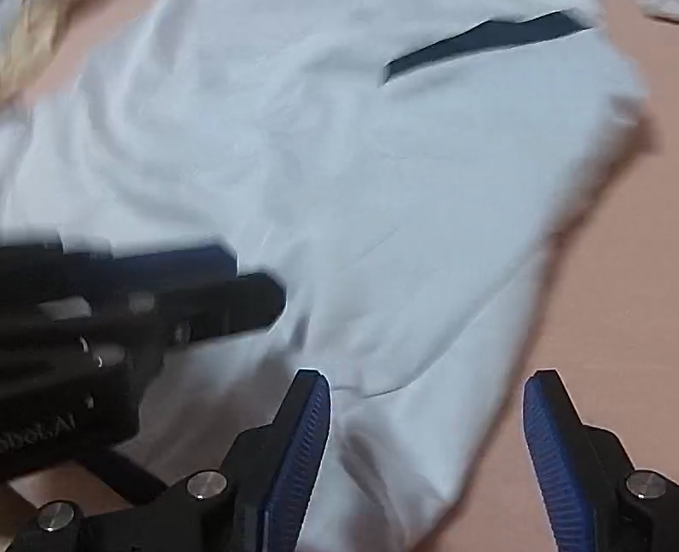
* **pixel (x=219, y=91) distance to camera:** 0.253 m
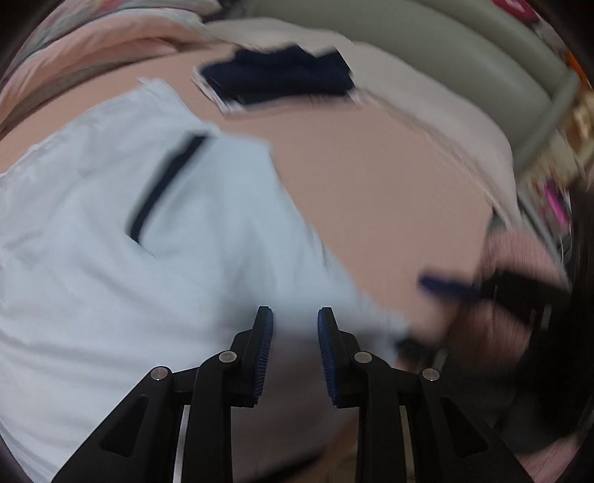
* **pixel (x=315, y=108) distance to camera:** 0.279 m
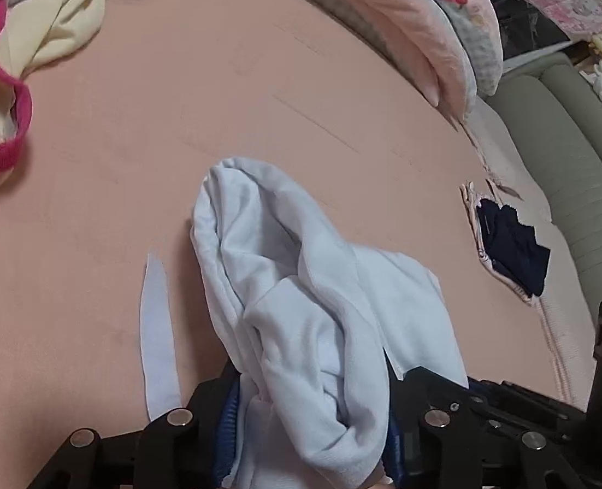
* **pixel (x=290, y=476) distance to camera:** 0.087 m
